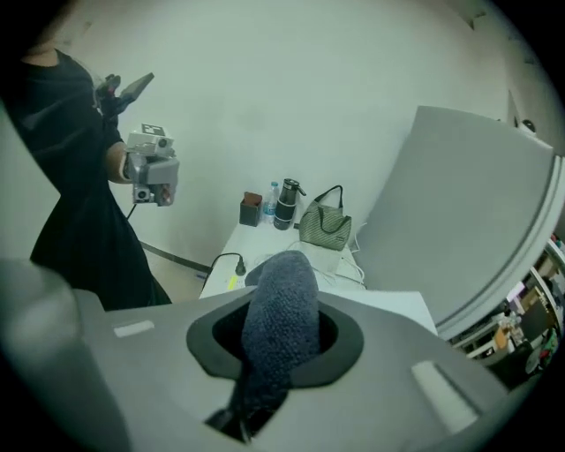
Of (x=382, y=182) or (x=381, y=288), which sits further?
(x=382, y=182)

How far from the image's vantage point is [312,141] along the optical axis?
523 millimetres

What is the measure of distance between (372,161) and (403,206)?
0.865ft

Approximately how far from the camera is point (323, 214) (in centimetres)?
56.9

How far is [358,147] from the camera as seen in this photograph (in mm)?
511

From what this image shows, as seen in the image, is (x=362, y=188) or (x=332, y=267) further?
(x=362, y=188)

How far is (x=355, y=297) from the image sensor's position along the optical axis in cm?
16.6

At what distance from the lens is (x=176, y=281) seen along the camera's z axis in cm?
103.7

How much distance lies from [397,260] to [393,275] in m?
0.062

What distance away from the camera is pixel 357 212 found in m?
0.675

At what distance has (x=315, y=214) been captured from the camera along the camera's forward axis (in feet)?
1.910

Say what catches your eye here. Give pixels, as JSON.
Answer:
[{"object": "cloth", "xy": [281, 326]}]

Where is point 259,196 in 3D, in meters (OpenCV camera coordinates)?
(-0.107, -0.129, 0.646)

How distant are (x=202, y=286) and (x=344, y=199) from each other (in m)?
1.355

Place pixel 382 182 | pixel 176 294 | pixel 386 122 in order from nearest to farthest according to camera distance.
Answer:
1. pixel 386 122
2. pixel 382 182
3. pixel 176 294

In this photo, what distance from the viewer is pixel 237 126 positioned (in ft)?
1.662

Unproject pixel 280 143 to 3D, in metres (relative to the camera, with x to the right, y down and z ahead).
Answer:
(-0.006, -0.351, 0.540)

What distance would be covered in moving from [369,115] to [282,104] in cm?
38.3
